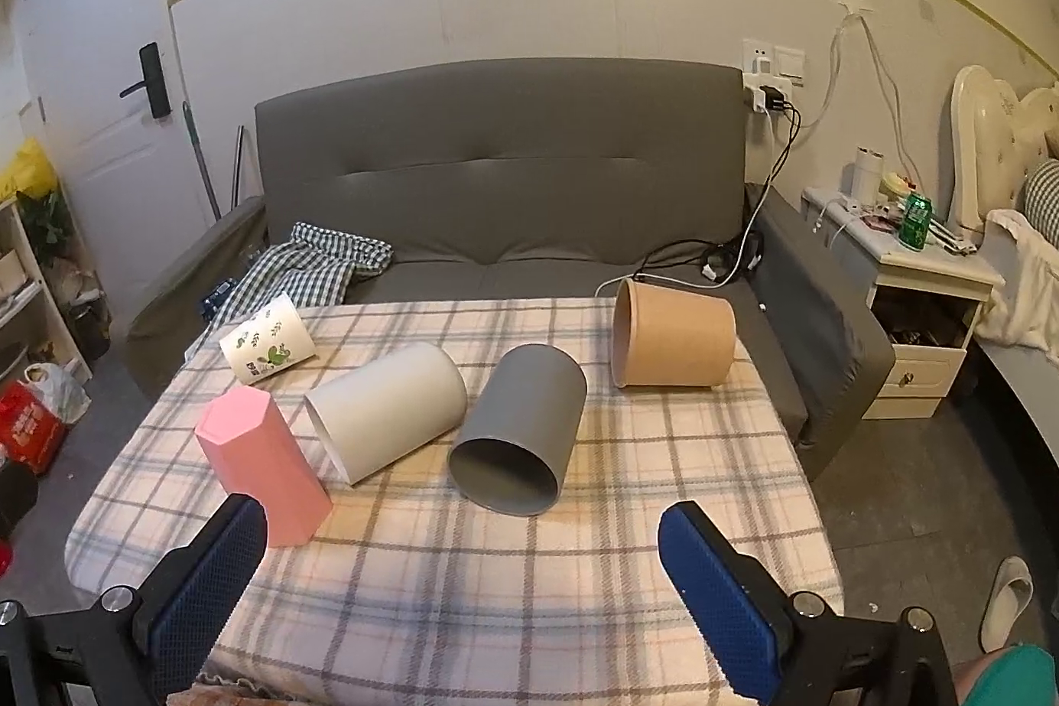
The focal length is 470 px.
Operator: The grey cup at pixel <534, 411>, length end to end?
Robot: Around 11.7 cm, longest side.
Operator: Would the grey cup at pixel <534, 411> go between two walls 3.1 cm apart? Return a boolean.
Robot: False
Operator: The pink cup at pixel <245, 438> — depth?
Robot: 24.1 cm from the camera.
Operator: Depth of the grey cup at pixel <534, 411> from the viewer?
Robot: Maybe 27.5 cm.
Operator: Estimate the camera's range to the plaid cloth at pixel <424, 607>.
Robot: That's 24.5 cm.
